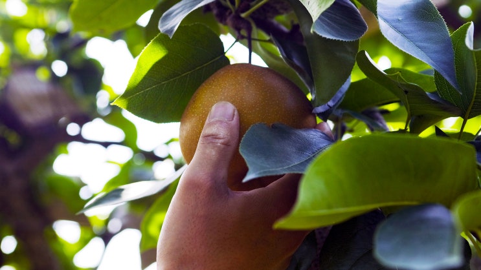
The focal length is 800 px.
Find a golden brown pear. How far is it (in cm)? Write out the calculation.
Location: (250, 104)
Edges: (180, 128), (300, 90)
Apparent span = sqrt((300 - 180)^2 + (128 - 90)^2) = 126 px
Actual span ≈ 8.7 cm
Distance = focal length * actual span / apparent span = 800 * 8.7 / 126 = 55.2 cm
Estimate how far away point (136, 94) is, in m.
0.582
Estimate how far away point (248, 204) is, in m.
0.514
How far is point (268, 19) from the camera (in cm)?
63.5
